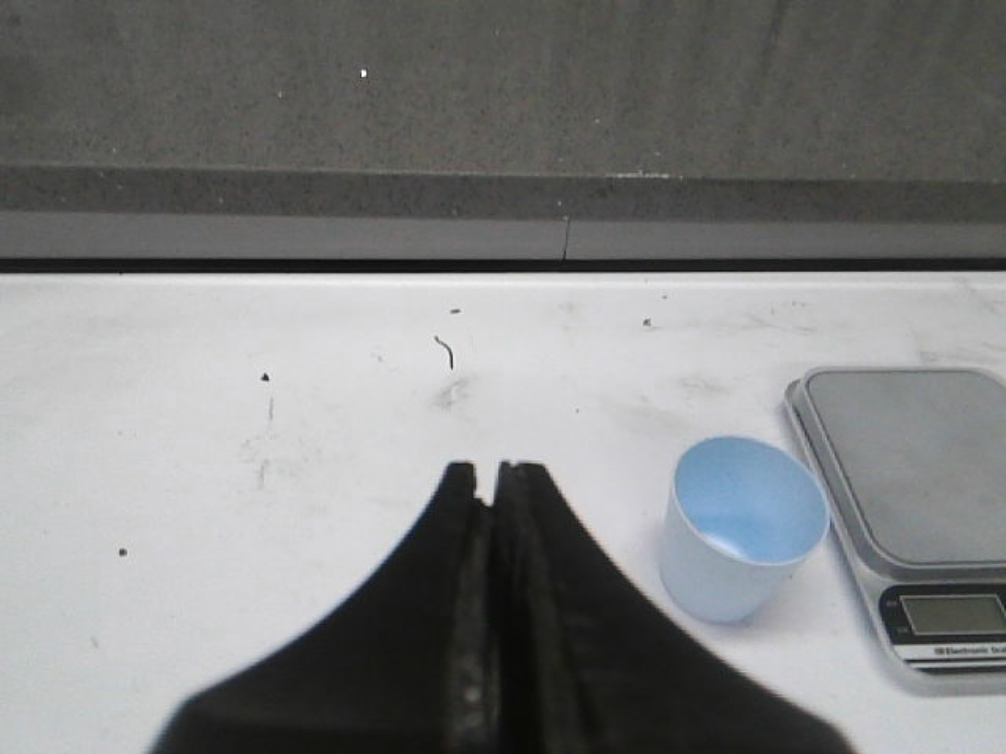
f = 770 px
is the cup seen at x=745, y=519 over 4 cm wide
Yes or no?
yes
